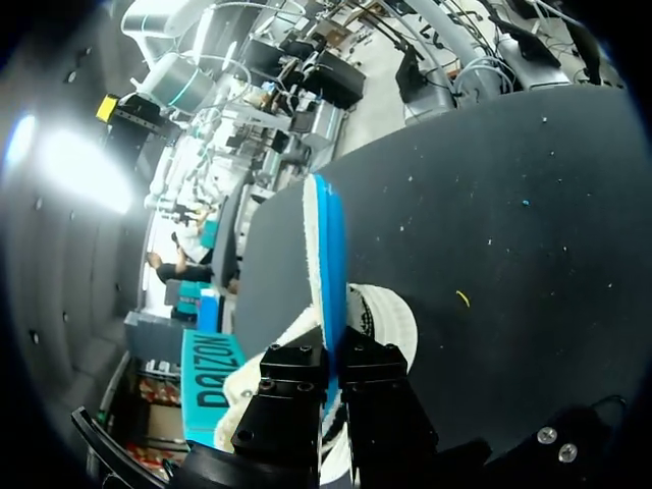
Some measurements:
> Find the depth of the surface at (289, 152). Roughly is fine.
Roughly 2.0 metres
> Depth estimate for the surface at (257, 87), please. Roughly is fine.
Roughly 1.7 metres
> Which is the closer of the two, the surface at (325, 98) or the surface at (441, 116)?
The surface at (441, 116)
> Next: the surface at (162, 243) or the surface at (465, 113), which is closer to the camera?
The surface at (465, 113)
